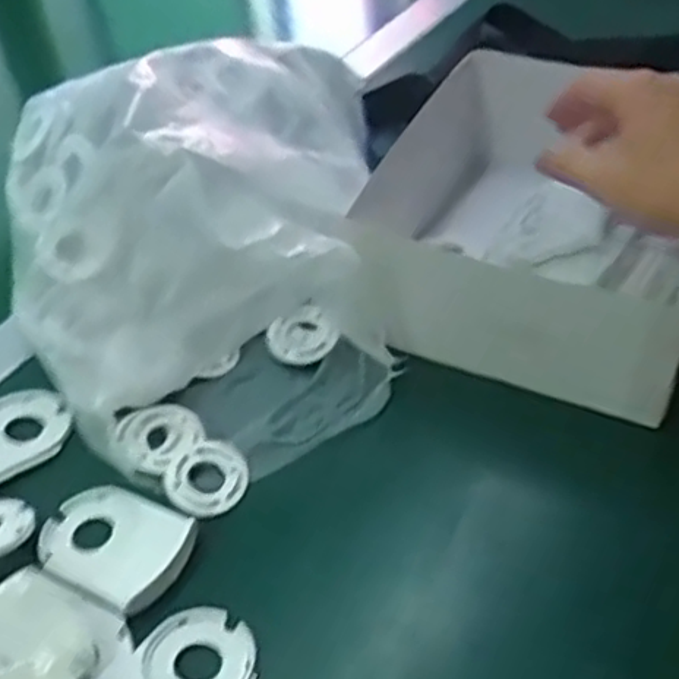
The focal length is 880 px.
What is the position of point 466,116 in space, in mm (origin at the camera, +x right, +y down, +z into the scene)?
(87, -152, 612)

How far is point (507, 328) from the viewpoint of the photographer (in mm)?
491

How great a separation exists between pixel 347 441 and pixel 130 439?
0.413 feet

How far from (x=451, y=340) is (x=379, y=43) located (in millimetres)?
944

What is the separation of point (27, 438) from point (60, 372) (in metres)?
0.047

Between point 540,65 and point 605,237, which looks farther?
point 540,65

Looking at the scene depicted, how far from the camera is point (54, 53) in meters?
2.439

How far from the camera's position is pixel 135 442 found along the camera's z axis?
0.512m

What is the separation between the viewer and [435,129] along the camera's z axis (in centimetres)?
61.1

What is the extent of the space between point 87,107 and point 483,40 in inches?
17.24

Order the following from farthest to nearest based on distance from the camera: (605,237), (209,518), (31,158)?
(31,158), (605,237), (209,518)

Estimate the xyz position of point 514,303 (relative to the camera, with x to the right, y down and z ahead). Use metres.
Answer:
(0.095, -0.019, 0.478)

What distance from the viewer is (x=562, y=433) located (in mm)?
516

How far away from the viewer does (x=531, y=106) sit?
23.22 inches

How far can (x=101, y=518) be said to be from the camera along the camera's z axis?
0.484 meters

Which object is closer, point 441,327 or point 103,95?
point 441,327

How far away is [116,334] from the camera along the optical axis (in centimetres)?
52.4

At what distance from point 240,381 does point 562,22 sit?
70.4 centimetres

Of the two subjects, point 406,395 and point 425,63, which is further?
point 425,63

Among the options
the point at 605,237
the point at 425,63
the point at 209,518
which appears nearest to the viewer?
the point at 209,518

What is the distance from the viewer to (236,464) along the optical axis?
1.643 feet

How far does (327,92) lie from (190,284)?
0.747 feet

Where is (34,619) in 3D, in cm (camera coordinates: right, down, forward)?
(-14.7, 13.6, 42.4)
